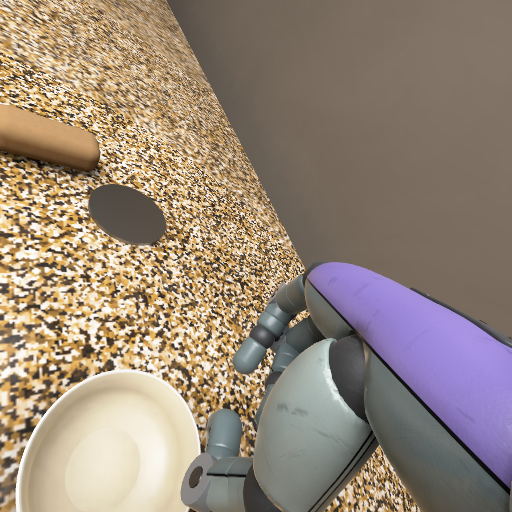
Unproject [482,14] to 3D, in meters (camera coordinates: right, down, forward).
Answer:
(0.383, -0.409, 0.523)

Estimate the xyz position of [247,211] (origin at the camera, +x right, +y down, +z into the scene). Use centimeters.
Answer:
(-1.7, -8.8, 61.4)

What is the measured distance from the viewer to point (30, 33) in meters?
0.504

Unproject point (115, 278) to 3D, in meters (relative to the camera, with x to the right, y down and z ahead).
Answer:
(-0.155, 0.025, 0.340)

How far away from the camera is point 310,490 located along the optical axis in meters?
0.078

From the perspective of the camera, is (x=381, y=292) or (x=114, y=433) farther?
(x=114, y=433)

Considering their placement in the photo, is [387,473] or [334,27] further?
[334,27]

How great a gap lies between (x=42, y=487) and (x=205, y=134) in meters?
0.654

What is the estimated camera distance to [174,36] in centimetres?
97.1

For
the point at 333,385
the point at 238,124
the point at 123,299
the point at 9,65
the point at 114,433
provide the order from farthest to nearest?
1. the point at 238,124
2. the point at 9,65
3. the point at 123,299
4. the point at 114,433
5. the point at 333,385

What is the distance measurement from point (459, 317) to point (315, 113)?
2.538 feet

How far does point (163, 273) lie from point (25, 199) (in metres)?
0.164

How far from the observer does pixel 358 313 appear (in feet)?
0.278

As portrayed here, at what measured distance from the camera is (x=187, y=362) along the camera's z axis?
336 mm

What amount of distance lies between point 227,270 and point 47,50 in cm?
46.8

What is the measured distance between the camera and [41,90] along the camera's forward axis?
0.441m

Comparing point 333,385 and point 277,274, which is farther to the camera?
point 277,274

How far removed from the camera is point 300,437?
0.077 m

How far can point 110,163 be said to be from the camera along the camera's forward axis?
1.455ft

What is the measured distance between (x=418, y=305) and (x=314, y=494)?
0.179ft

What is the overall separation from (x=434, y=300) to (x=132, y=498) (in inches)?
10.42

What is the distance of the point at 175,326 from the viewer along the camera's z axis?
35.3 cm

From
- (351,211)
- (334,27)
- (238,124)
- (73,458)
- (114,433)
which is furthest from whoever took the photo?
(238,124)
